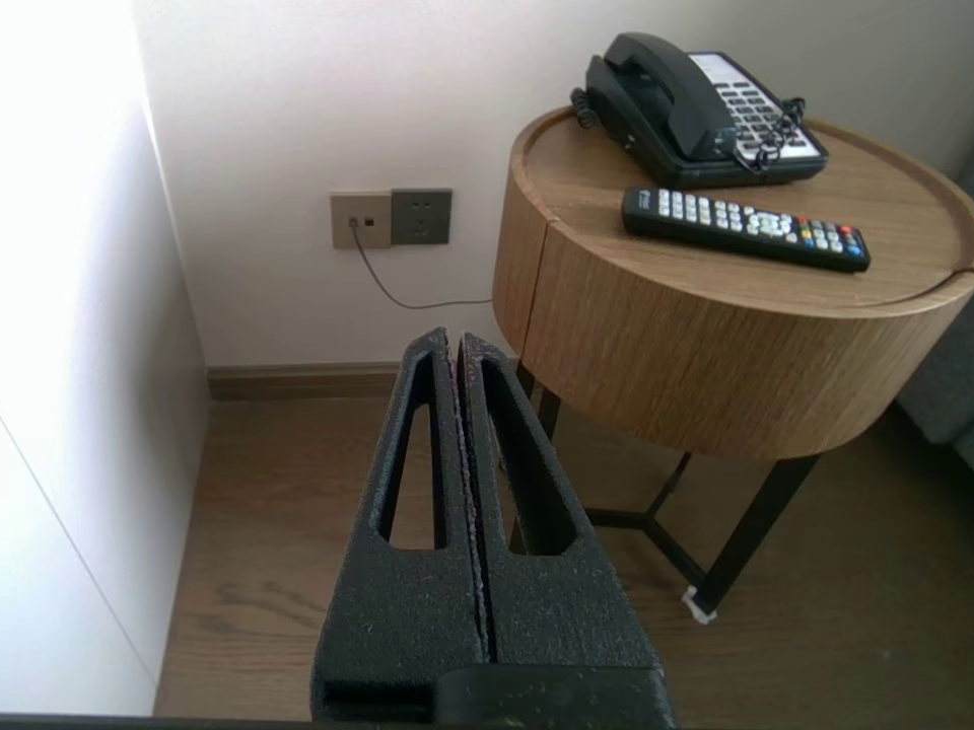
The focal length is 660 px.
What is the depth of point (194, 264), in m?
0.94
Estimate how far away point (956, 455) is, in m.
1.08
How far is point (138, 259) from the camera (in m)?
0.74
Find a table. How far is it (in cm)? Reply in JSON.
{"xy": [723, 346], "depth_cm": 46.9}
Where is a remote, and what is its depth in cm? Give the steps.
Pixel: (747, 228)
Edge pixels: (622, 206), (868, 252)
Apparent span = sqrt((868 - 622)**2 + (252 - 206)**2) = 250 px
Real span ~ 17.8 cm
Distance from the camera = focal length * real span / apparent span = 660 * 17.8 / 250 = 47.0 cm
